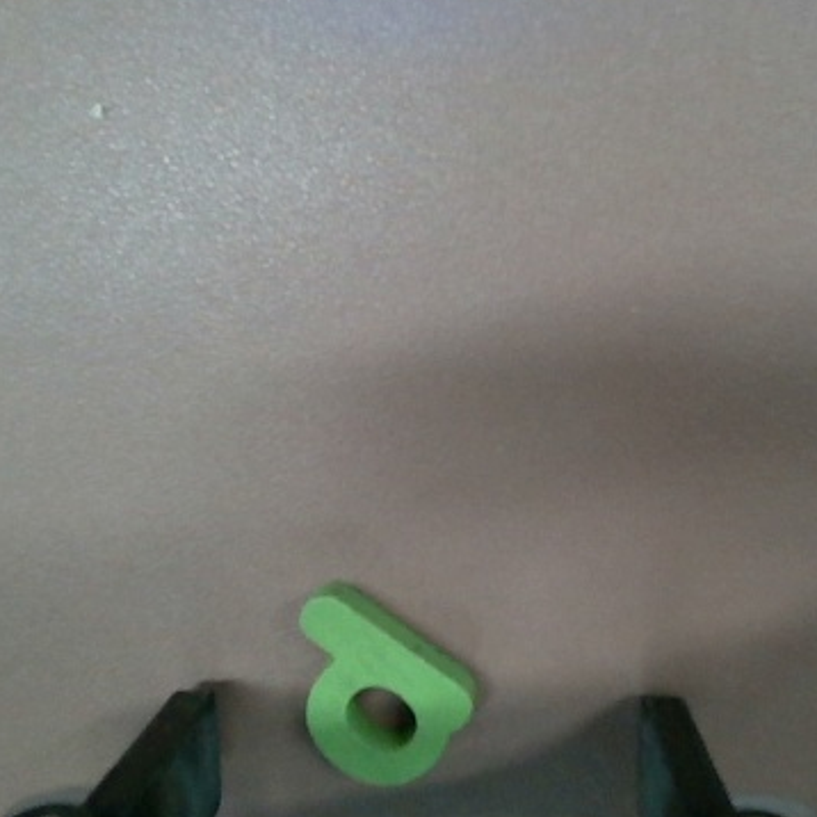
Vertically, in the gripper's view, how far is the green letter at column 379, row 685 from the jaws' center line, in cm?
Should be 1.4 cm up.

What's the sideways correction so the jaws line up with the green letter at column 379, row 685, in cm?
0.9 cm to the left to line up with the green letter at column 379, row 685.

